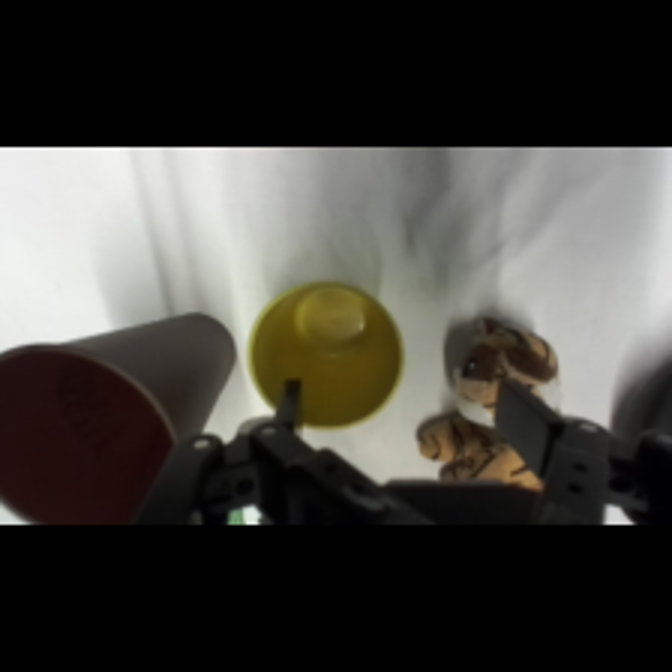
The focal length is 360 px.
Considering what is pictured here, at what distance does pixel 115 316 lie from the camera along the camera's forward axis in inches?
10.44

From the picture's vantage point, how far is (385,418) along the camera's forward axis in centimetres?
27.4

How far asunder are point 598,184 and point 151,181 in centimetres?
28.1

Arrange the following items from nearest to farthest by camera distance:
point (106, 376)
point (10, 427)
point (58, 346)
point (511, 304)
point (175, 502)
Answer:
point (175, 502) < point (58, 346) < point (10, 427) < point (106, 376) < point (511, 304)

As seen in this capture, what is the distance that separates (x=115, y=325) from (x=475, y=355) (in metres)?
0.25

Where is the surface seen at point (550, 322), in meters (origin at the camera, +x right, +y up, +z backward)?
(0.144, 0.012, -0.246)

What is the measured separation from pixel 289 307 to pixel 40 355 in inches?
4.92

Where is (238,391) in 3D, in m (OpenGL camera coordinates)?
(-0.075, -0.039, -0.277)

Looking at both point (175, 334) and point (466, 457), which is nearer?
point (175, 334)

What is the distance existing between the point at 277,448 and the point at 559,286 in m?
0.23

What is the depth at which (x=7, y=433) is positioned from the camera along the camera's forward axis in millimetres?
164

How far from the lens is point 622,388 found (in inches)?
10.05

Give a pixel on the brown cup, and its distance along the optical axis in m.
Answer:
(106,421), 0.209 m

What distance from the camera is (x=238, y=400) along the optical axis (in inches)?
10.98

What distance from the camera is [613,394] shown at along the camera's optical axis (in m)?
0.26

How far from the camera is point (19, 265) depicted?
10.18 inches

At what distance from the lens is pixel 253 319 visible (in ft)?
0.85

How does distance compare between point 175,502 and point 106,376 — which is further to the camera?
point 106,376
